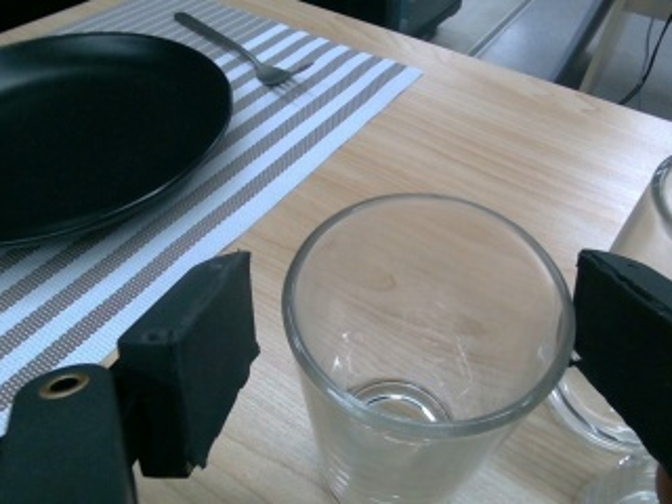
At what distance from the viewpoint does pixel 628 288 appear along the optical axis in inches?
2.95

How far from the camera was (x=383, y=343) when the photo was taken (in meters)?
0.14

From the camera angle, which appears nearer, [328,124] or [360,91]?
[328,124]

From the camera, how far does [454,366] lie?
0.454 feet

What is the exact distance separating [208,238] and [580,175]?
0.23m

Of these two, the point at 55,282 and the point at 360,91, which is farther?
the point at 360,91

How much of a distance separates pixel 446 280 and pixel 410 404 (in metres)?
0.06

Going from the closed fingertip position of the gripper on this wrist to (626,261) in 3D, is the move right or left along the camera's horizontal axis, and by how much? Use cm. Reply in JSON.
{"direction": "right", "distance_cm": 3.8}

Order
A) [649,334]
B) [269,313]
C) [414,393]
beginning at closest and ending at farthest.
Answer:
1. [649,334]
2. [414,393]
3. [269,313]

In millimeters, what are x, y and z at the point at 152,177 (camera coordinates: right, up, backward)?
(-107, 44, -277)

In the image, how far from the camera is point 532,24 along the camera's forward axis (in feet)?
6.14

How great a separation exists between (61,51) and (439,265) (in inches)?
13.96

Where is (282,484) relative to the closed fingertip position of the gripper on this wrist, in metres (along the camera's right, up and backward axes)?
(-0.038, -0.080, -0.064)

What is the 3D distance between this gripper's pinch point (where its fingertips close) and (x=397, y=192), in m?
0.17

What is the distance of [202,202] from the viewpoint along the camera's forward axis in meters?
0.27

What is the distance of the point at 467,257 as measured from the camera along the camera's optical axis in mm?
109

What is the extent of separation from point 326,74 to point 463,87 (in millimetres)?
109

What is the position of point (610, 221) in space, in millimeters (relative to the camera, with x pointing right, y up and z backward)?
(162, 18, -256)

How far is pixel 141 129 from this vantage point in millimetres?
308

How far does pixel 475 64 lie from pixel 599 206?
17.7 centimetres

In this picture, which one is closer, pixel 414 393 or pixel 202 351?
pixel 202 351

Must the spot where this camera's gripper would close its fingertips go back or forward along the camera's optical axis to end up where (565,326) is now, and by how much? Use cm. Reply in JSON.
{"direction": "back", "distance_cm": 2.7}

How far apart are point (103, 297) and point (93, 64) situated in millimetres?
207

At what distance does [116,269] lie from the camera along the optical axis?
243 mm

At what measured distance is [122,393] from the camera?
2.72 inches

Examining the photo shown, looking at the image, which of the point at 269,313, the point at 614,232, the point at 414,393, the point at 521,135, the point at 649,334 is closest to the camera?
the point at 649,334

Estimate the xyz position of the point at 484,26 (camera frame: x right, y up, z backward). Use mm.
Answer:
(623, 950, -1862)
